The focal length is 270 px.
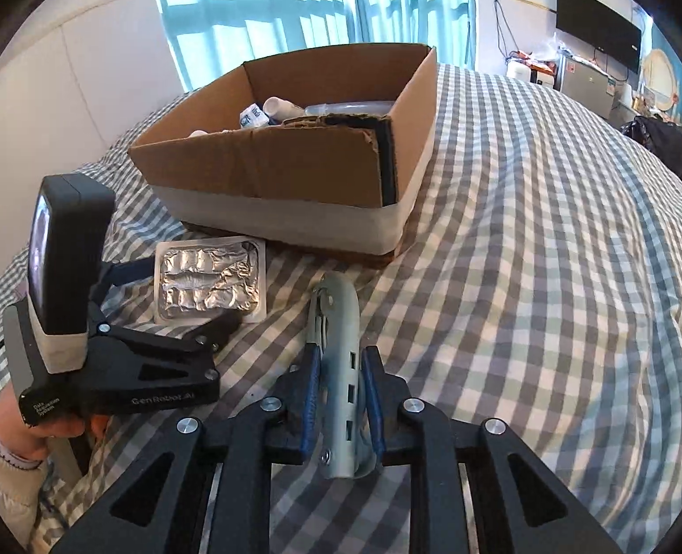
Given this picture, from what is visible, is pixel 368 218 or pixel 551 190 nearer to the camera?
pixel 368 218

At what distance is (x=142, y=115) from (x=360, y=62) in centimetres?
73.5

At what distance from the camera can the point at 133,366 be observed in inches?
3.92

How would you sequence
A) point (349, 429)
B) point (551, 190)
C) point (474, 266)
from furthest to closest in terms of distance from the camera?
point (551, 190) → point (474, 266) → point (349, 429)

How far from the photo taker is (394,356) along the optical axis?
13.8 centimetres

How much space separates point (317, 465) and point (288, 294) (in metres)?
0.116

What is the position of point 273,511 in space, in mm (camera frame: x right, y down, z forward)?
(-30, 104, 85)

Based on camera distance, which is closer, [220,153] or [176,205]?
[220,153]

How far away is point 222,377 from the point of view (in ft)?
0.456

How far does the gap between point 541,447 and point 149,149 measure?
11.51 inches

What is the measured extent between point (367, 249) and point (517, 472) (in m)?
0.142

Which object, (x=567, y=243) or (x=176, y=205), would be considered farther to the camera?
(x=176, y=205)

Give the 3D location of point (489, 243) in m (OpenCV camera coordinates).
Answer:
(0.094, -0.022, 0.154)

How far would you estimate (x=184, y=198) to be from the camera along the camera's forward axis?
0.182 metres

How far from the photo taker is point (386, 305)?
0.510ft

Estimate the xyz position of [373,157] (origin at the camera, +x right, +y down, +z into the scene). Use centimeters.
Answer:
(1.4, -5.0, 10.6)

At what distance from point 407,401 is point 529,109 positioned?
0.394 meters

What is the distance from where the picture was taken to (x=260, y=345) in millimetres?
154

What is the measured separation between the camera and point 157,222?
258mm

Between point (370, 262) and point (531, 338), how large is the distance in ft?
0.365

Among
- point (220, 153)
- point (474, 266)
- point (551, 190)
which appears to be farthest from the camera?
point (551, 190)

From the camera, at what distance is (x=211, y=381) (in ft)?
0.393

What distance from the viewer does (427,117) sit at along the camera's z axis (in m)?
0.158
